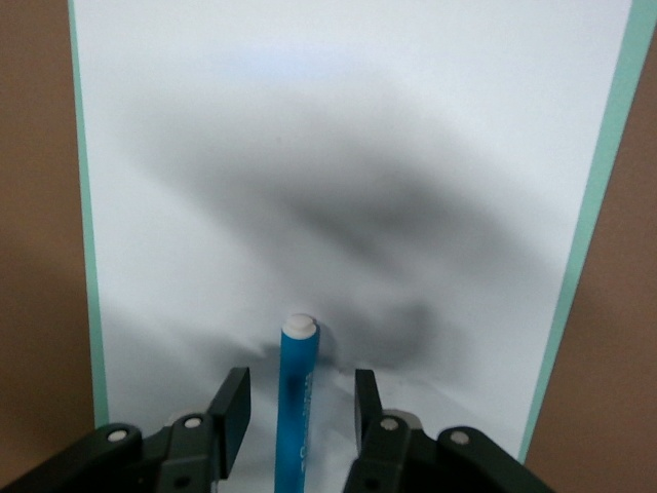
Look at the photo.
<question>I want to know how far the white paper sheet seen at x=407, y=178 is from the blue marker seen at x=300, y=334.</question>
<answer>approx. 8 cm</answer>
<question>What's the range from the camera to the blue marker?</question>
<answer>approx. 17 cm</answer>
